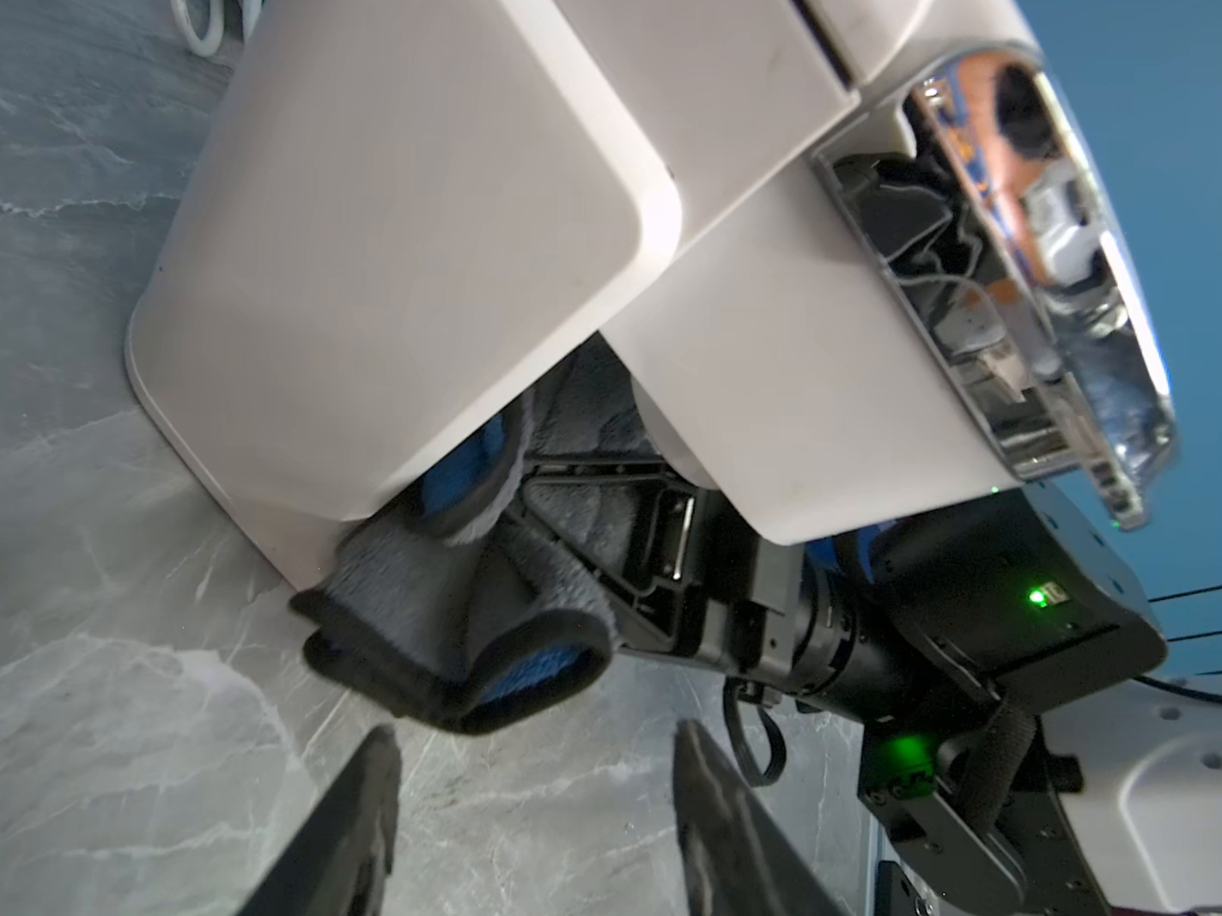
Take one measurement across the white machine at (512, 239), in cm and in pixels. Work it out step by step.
Physical size: about 22.4 cm
Endpoints: (158, 266), (1105, 196)
Size in pixels = sqrt((1105 - 158)^2 + (266 - 196)^2) = 950 px
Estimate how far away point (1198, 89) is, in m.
0.340
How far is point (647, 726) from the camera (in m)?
0.310
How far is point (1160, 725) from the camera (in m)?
0.193
